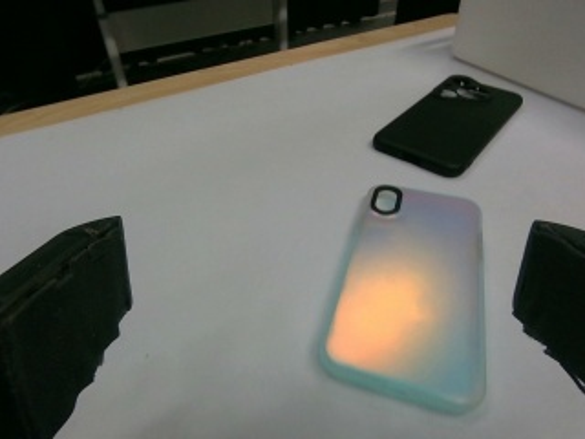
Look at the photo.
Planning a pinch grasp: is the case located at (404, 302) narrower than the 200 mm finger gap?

yes

